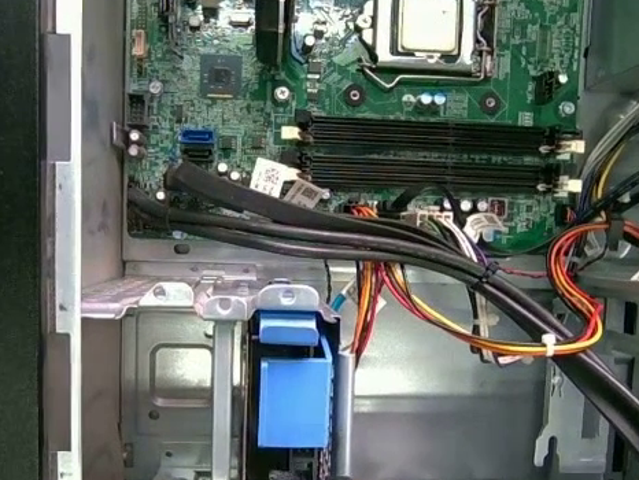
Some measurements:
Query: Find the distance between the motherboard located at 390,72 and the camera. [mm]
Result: 300 mm
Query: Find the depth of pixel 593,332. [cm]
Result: 23.5 cm
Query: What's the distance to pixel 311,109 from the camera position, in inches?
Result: 11.6 in
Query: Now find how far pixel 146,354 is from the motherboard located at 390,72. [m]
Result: 0.205 m
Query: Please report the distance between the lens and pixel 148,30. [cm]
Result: 28.3 cm
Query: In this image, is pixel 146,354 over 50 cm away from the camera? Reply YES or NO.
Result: NO
